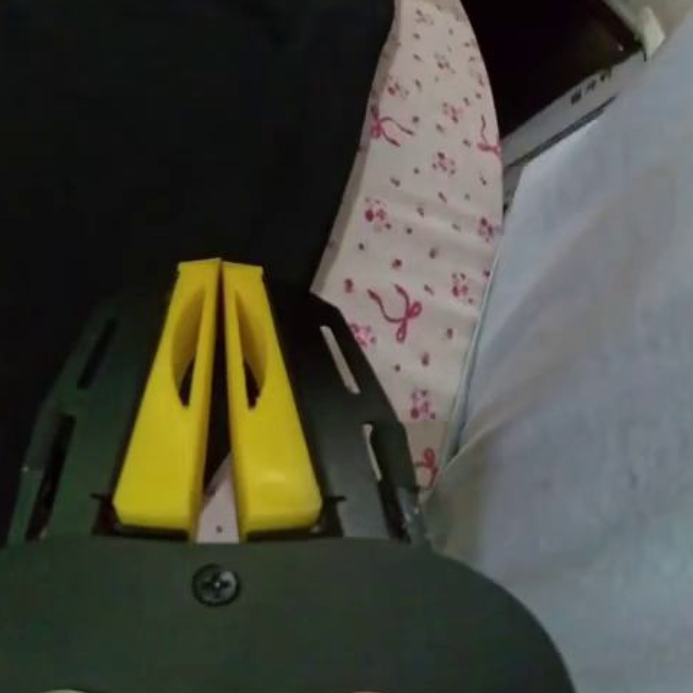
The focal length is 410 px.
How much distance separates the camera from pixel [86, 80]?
About 16.3cm
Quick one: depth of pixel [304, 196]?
About 21.4cm
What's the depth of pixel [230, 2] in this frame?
About 20.9cm
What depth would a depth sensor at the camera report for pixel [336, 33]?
About 24.2cm
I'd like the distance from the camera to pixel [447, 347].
About 27.3cm
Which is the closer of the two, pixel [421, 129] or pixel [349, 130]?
Pixel [349, 130]
